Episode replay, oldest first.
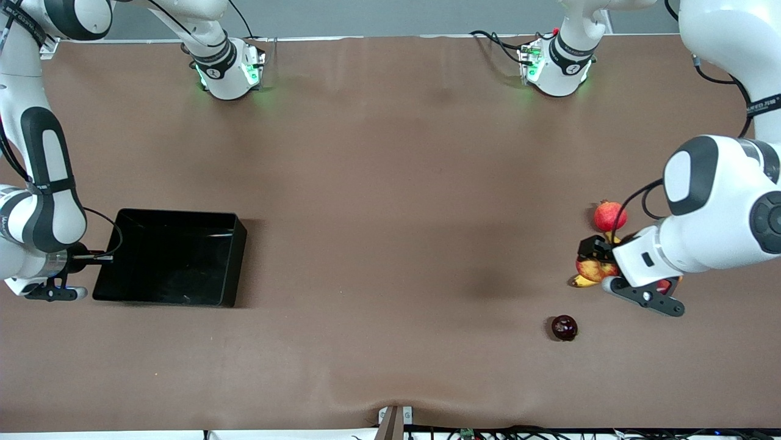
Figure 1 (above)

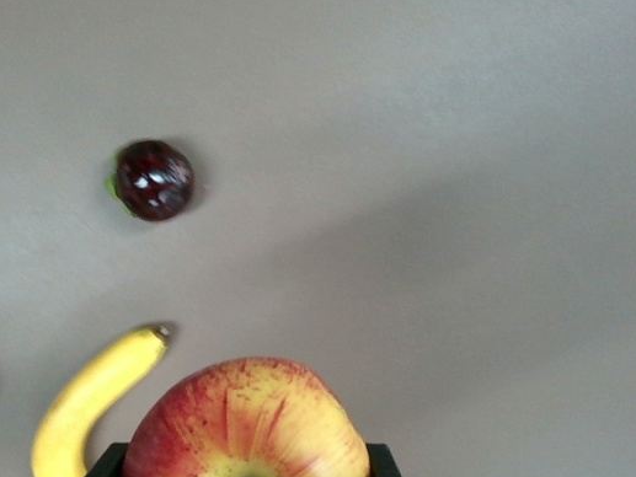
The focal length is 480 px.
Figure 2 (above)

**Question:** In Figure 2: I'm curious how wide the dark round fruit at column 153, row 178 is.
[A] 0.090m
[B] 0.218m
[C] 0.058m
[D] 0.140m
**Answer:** [C] 0.058m

